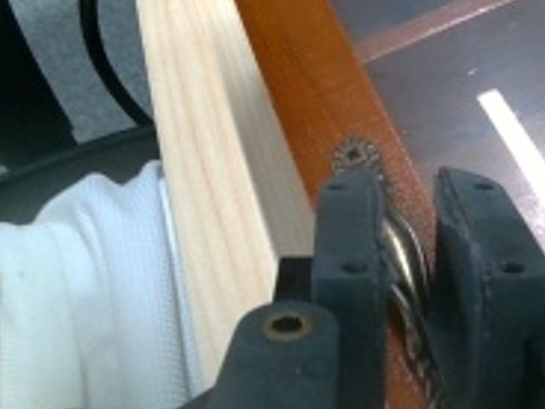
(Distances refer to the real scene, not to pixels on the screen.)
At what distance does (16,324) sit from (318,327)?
24.7 centimetres

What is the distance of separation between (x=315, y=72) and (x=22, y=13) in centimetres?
169.6

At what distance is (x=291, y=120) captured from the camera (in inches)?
5.43

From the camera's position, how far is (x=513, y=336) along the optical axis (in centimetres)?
7.5

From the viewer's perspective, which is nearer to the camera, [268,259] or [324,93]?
[324,93]

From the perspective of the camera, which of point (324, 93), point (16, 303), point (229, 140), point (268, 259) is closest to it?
point (324, 93)

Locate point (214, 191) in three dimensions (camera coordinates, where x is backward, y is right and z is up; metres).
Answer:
(-0.222, -0.019, 0.005)

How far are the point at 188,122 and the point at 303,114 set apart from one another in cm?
11.2

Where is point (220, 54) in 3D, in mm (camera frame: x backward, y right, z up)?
(-257, -20, 59)

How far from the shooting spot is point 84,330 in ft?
0.940

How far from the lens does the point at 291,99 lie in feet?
0.473

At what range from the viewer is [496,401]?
7.7cm

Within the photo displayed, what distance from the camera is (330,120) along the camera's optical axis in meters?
0.134

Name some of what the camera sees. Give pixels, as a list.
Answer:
- small metal latch [398,265]

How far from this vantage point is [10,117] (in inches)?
18.82

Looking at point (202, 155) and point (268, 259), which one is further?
point (202, 155)

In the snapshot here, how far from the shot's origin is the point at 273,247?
0.202 m

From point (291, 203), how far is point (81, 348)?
127 mm
